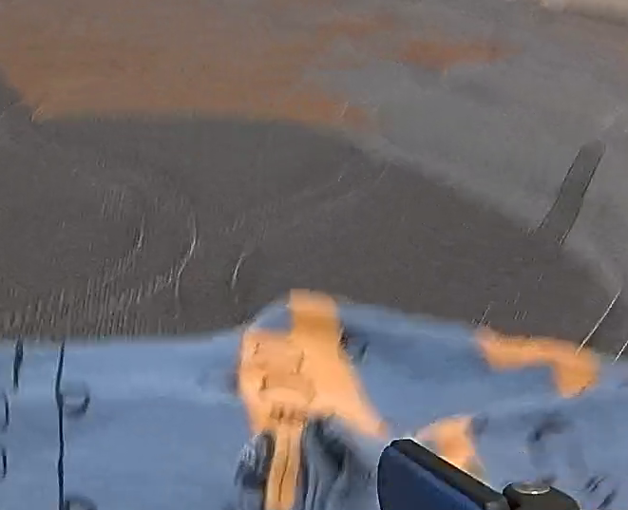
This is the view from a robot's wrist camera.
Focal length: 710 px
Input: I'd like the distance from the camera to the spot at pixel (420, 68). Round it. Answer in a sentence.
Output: In camera coordinates, the spot at pixel (420, 68) has a depth of 69 centimetres.
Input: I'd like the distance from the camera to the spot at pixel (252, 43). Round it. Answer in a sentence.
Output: In camera coordinates, the spot at pixel (252, 43) has a depth of 71 centimetres.
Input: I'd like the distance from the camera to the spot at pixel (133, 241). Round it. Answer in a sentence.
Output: In camera coordinates, the spot at pixel (133, 241) has a depth of 33 centimetres.
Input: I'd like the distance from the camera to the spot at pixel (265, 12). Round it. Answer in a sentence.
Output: In camera coordinates, the spot at pixel (265, 12) has a depth of 87 centimetres.
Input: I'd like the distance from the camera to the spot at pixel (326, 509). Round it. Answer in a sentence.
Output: In camera coordinates, the spot at pixel (326, 509) has a depth of 18 centimetres.
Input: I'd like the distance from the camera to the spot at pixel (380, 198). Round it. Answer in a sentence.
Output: In camera coordinates, the spot at pixel (380, 198) has a depth of 40 centimetres.
